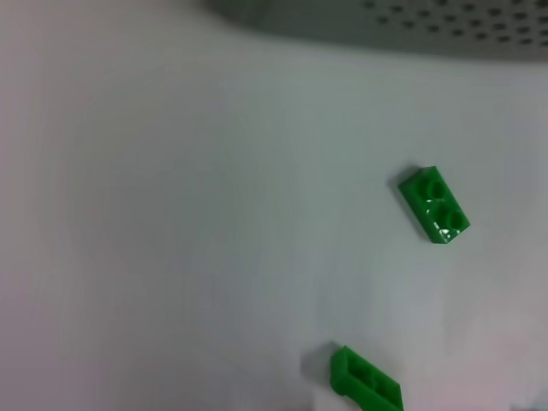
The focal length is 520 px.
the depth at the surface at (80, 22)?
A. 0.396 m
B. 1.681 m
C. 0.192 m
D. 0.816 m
C.
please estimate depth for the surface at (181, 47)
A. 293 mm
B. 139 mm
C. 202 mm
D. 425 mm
C.
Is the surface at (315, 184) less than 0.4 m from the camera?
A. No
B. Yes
B.
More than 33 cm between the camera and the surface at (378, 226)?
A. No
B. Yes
A.
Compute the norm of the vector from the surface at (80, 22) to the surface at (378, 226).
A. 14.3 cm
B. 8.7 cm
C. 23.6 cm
A.
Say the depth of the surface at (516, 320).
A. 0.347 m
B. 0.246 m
B.
